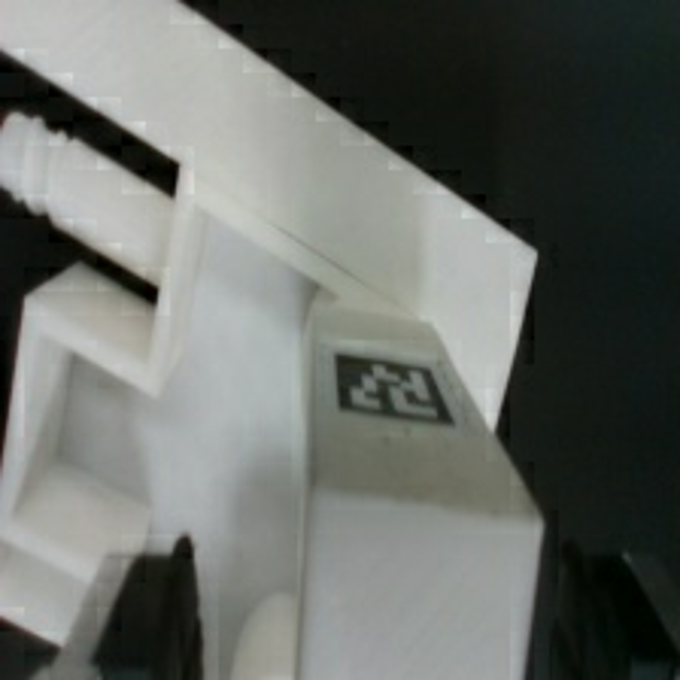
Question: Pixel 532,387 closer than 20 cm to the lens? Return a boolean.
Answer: True

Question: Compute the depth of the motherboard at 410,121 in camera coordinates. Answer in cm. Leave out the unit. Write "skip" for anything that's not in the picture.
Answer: skip

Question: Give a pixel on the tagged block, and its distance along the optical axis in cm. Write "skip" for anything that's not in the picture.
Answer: 411,487, 6.6 cm

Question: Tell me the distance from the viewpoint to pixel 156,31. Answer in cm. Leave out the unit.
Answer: 11.6

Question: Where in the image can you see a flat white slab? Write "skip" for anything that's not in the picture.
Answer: 335,214

